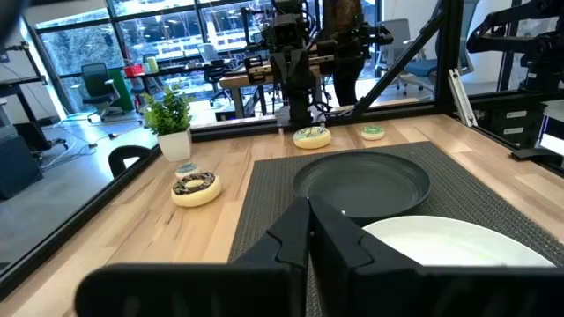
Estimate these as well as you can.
**Question:** Seen from the wrist camera, is moving the white plate seen at x=441, y=241 toward the white donut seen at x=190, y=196 a move to the right or to the left?
**Answer:** left

**Question:** How does the white donut compare with the white plate seen at x=441, y=241 in distance from the camera? Answer closer or farther.
**Answer:** farther

**Question:** In terms of width, is the white donut smaller than 3.3 centimeters?
**Answer:** no

